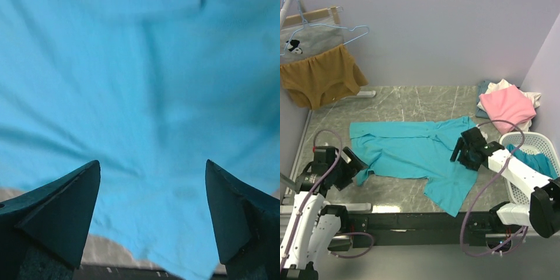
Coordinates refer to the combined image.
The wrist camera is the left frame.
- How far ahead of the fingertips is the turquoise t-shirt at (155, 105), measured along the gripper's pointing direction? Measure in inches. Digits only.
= 2.5
